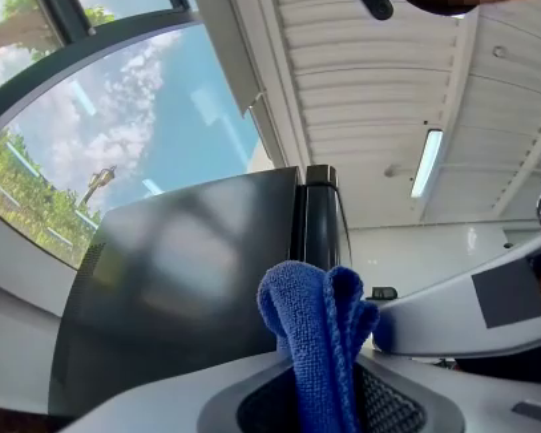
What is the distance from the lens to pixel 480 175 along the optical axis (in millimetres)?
2310

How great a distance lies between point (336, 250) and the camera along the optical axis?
0.480 ft

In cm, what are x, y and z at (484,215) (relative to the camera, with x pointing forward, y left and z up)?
(282.5, -454.0, 23.4)

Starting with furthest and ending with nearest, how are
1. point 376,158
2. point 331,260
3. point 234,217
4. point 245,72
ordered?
point 376,158, point 245,72, point 234,217, point 331,260

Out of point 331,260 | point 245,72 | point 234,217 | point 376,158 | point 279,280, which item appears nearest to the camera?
point 279,280

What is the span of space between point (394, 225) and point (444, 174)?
4.736ft

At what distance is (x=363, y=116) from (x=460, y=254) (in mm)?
3146

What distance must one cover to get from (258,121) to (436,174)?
2775mm

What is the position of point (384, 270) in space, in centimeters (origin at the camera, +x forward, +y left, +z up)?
(309.0, -202.1, -93.7)

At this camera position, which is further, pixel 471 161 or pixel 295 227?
pixel 471 161

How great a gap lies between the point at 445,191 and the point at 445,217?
2.444 ft

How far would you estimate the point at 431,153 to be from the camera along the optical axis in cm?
201.5

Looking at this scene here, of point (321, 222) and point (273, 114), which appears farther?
point (273, 114)

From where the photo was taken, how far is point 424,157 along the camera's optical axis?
209.7cm

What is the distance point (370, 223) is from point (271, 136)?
2674 mm

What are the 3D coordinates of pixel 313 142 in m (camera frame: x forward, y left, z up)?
(2.743, -0.556, 1.044)

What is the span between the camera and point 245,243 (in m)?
0.171

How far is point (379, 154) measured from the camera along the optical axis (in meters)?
2.633

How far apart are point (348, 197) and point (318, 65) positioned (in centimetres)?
211.6

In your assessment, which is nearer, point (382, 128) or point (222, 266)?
point (222, 266)

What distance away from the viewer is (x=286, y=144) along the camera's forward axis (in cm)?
247.3

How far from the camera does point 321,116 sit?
2.437m

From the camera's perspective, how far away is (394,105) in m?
2.082
